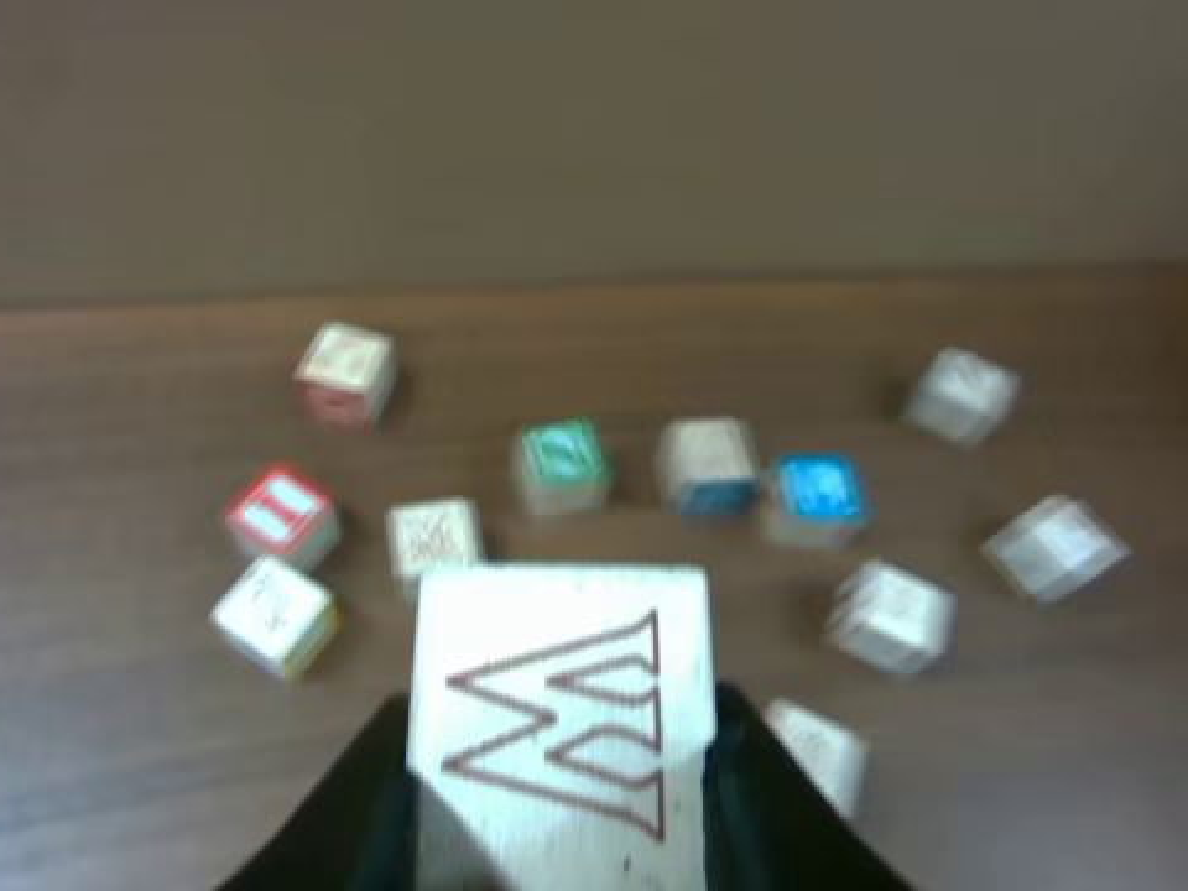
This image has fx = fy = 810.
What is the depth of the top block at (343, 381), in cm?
37.6
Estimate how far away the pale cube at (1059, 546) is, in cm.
35.0
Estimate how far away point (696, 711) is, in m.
0.088
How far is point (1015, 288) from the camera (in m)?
0.477
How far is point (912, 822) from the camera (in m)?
0.308
